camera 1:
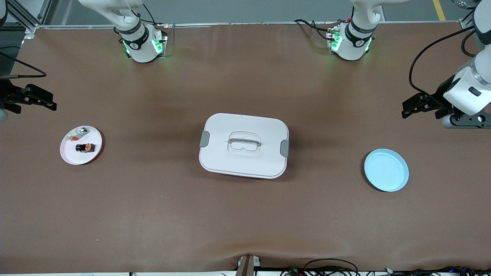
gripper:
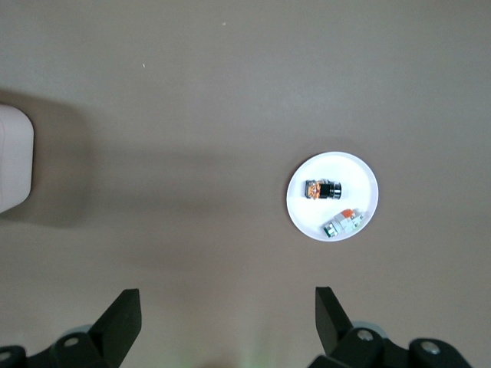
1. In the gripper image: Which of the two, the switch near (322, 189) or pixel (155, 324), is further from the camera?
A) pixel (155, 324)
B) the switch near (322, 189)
A
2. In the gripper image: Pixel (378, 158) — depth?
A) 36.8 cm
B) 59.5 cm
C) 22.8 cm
B
